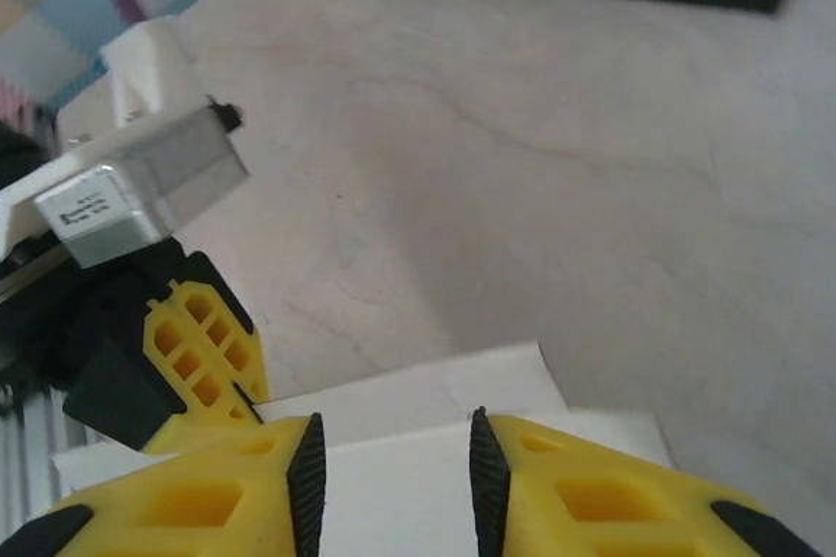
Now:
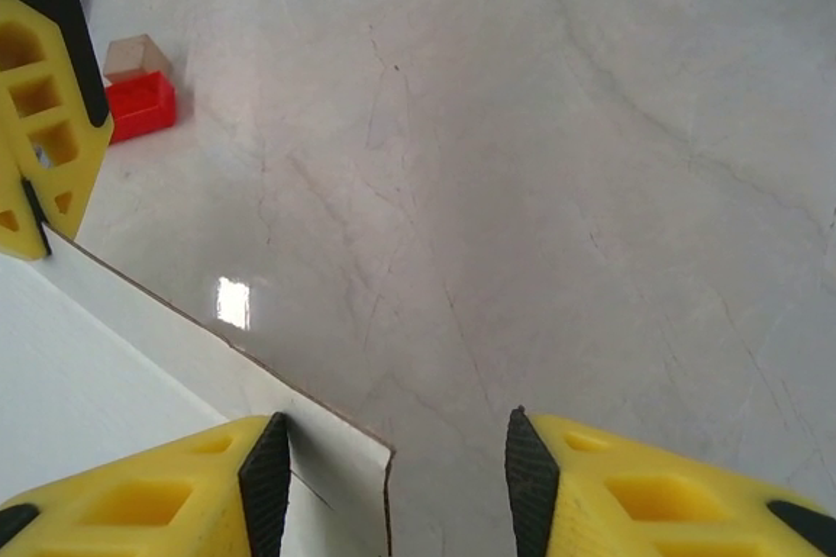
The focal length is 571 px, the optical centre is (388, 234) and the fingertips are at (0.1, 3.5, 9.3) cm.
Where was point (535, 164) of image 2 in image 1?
[475, 224]
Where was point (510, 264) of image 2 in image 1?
[490, 311]
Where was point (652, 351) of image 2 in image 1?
[629, 329]
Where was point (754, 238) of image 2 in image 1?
[664, 207]
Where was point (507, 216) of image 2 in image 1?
[472, 275]
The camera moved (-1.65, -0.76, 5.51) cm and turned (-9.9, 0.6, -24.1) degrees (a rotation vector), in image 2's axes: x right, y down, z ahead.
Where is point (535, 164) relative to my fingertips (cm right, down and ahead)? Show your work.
Match in image 1: (475, 224)
Lens distortion: small
With the camera's turn undone = (475, 224) rotated by (9.9, -0.6, 24.1) degrees = (487, 163)
Parallax in x = 487 - 535 = -48 px
Pixels from centre = 487 - 388 = 99 px
Depth = (focal length * move right - pixels from centre * move ahead) / parallax = (571 * (-1.65) - 99 * 5.51) / (-48) = (-942.15 - 545.49) / (-48) = -1487.64 / (-48) = 31.0 cm
Right of the camera = (x - centre x) * depth / focal length = (535 - 388) * 31.0 / 571 = 8.0 cm
Down from the camera = (y - centre y) * depth / focal length = (164 - 234) * 31.0 / 571 = -3.8 cm
From the fingertips = (right, down, depth) - fingertips = (8.0, -3.8, 31.0) - (0.1, 3.5, 9.3) = (7.9, -7.3, 21.7) cm
If I closed now, would that point be between the fingertips? no
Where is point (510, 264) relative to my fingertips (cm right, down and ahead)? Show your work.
Match in image 1: (490, 311)
Lens distortion: small
With the camera's turn undone = (490, 311) rotated by (9.9, -0.6, 24.1) degrees = (463, 248)
Parallax in x = 463 - 510 = -47 px
Pixels from centre = 463 - 388 = 75 px
Depth = (focal length * move right - pixels from centre * move ahead) / parallax = (571 * (-1.65) - 75 * 5.51) / (-47) = (-942.15 - 413.25) / (-47) = -1355.4 / (-47) = 28.8 cm
Right of the camera = (x - centre x) * depth / focal length = (510 - 388) * 28.8 / 571 = 6.2 cm
Down from the camera = (y - centre y) * depth / focal length = (264 - 234) * 28.8 / 571 = 1.5 cm
From the fingertips = (right, down, depth) - fingertips = (6.2, 1.5, 28.8) - (0.1, 3.5, 9.3) = (6.1, -2.0, 19.5) cm
If I closed now, would that point be between the fingertips? no
